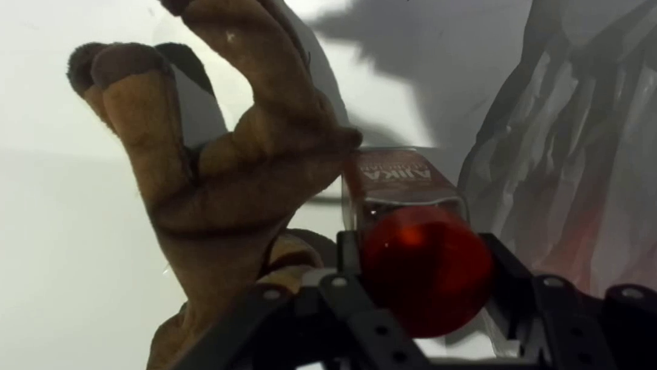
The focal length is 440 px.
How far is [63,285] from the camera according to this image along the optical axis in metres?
0.281

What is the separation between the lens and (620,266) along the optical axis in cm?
16.9

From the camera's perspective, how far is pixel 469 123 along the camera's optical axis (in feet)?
0.768

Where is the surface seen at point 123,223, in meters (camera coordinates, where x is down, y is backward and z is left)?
(0.023, -0.265, 0.121)

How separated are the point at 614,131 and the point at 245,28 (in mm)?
151

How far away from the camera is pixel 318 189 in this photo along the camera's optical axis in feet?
0.685

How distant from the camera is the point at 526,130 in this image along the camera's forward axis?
20.6cm

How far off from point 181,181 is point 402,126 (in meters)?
0.115

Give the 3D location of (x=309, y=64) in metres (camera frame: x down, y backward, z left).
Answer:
(-0.060, -0.226, 0.010)

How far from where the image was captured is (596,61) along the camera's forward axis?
185mm

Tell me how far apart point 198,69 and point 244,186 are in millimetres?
76

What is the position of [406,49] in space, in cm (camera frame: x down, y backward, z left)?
(-6.8, -22.4, -3.9)

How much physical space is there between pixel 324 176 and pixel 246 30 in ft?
0.230

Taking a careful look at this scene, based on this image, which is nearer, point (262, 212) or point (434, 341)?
point (262, 212)

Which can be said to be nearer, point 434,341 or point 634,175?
point 634,175

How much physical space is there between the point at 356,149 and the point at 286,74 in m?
0.058

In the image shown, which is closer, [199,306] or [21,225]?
[199,306]

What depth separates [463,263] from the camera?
0.142m

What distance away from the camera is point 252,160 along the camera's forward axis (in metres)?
0.193

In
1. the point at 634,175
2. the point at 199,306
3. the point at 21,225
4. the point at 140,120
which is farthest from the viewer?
the point at 21,225

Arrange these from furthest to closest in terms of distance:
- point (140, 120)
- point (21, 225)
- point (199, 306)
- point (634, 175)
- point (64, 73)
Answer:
point (21, 225) > point (64, 73) > point (199, 306) > point (140, 120) > point (634, 175)

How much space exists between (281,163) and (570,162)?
0.124m

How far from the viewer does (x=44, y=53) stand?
0.770ft
